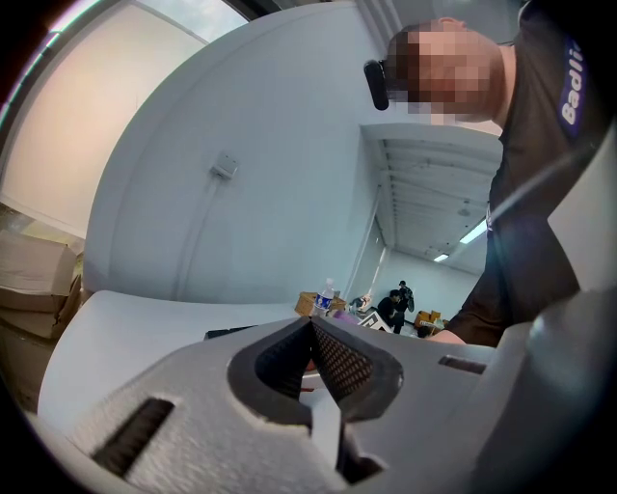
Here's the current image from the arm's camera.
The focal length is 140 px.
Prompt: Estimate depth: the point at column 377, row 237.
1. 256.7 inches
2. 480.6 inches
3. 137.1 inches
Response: 3. 137.1 inches

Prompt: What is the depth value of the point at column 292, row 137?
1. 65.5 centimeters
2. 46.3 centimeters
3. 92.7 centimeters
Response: 1. 65.5 centimeters

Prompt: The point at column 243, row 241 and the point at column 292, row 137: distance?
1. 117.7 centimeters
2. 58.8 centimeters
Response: 2. 58.8 centimeters

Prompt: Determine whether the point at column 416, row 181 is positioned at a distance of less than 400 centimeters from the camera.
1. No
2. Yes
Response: 2. Yes

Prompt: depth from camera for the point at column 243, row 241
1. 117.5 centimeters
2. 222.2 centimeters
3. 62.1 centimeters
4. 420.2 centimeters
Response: 3. 62.1 centimeters

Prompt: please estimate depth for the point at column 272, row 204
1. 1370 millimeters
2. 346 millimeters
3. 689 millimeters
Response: 3. 689 millimeters

